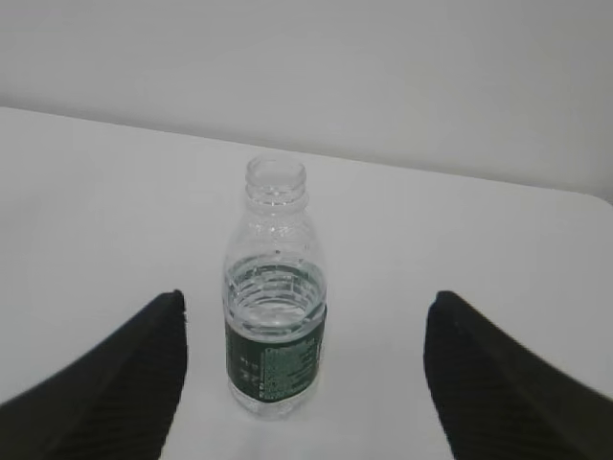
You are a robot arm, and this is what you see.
Query: Distance of the spot at [312, 181] from the lens? Give it in centimeters. Answer in a sentence.
Result: The camera's distance to the spot at [312, 181] comes out to 53.5cm.
Query: How far away does the spot at [299, 334] sit from the point where this was shot? Give it in centimeters. Answer in a sentence.
Result: The spot at [299, 334] has a depth from the camera of 26.0cm.
Query: Say the depth of the spot at [421, 424]. Give it in centimeters. Answer in a sentence.
Result: The camera is separated from the spot at [421, 424] by 31.0cm.
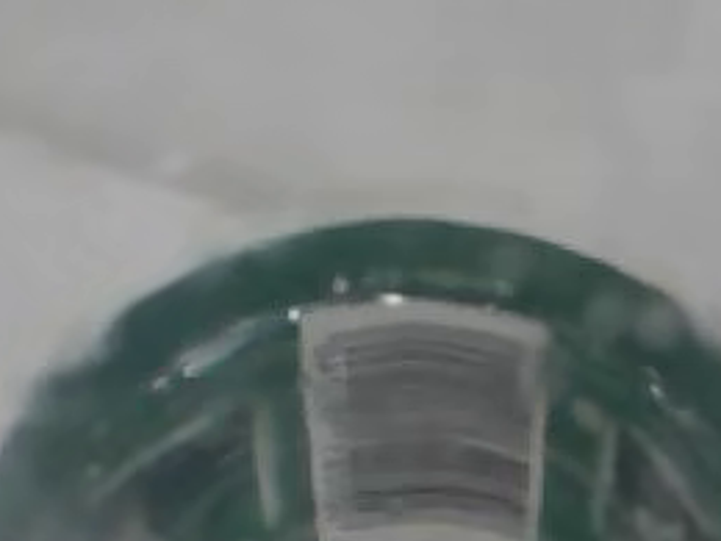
Query: Distance of the spot at [678, 92] from the lens? Give it in centimeters. Answer in a sentence.
Result: The camera's distance to the spot at [678, 92] comes out to 41.0cm.
Query: How far away does the spot at [270, 206] sit from the point where this was shot? Give it in centimeters. Answer in a sentence.
Result: The spot at [270, 206] has a depth from the camera of 42.6cm.
Query: Say the depth of the spot at [625, 129]. Give it in centimeters. Answer in a sentence.
Result: The camera is separated from the spot at [625, 129] by 41.0cm.
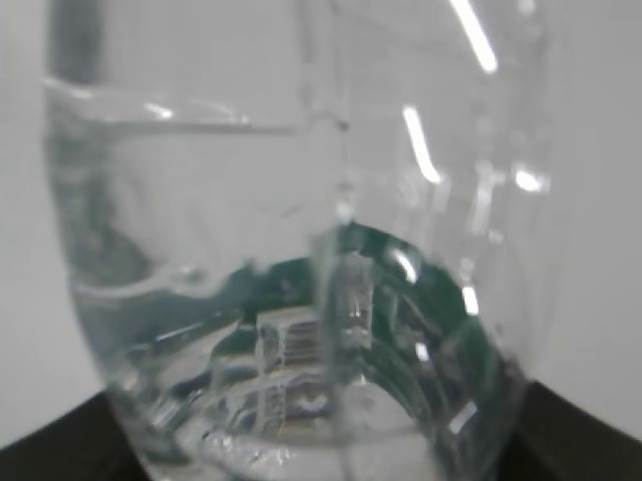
Query: Distance of the spot at [592, 211] from the lens? Give it in centimeters. Answer in a sentence.
Result: The camera's distance to the spot at [592, 211] comes out to 28.0cm.
Query: How far away does the spot at [626, 91] sit from the point where this was shot? Give it in centimeters. Answer in a sentence.
Result: The spot at [626, 91] has a depth from the camera of 26.5cm.
Query: Say the depth of the spot at [597, 257]. Give it in centimeters. Answer in a sentence.
Result: The camera is separated from the spot at [597, 257] by 27.8cm.
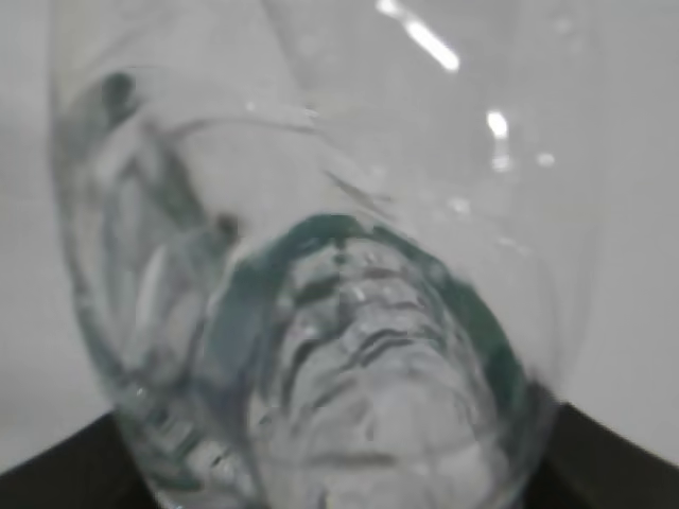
Query: Distance of the spot at [94, 376] from the lens? Give it in centimeters. Answer in a sentence.
Result: The camera's distance to the spot at [94, 376] comes out to 23.3cm.
Query: How far away does the spot at [2, 234] sit from the point where this was shot? Give it in centimeters. Answer in a sentence.
Result: The spot at [2, 234] has a depth from the camera of 23.5cm.
Query: Say the depth of the spot at [19, 90]. Give it in centimeters. Answer in a sentence.
Result: The camera is separated from the spot at [19, 90] by 28.7cm.
